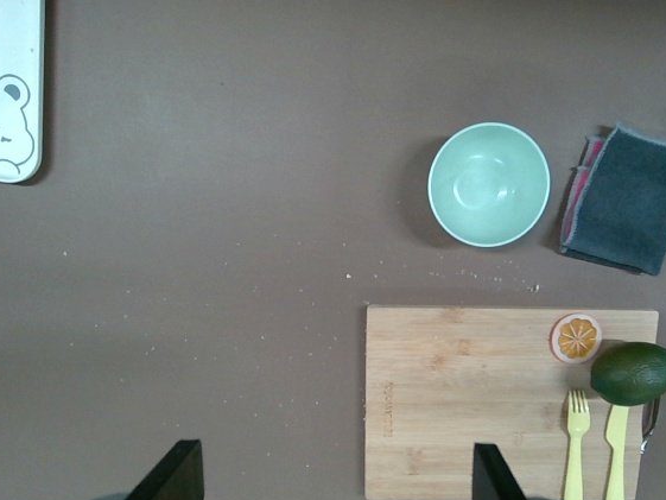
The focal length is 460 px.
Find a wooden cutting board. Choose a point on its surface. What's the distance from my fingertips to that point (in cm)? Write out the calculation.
Where the fingertips would meet: pixel (341, 454), depth ≈ 16.4 cm
Wooden cutting board: pixel (512, 399), depth ≈ 52.8 cm
Ahead = object depth − fingertip depth = 52.8 − 16.4 = 36.4 cm
Right of the fingertips ≈ 17.2 cm
Down from the fingertips ≈ 7.0 cm
Total distance = √(ahead² + right² + down²) = √(36.4² + 17.2² + 7.0²) = 40.9 cm
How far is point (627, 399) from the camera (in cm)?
47.3
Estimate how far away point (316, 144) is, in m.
0.496
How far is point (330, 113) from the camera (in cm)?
49.0
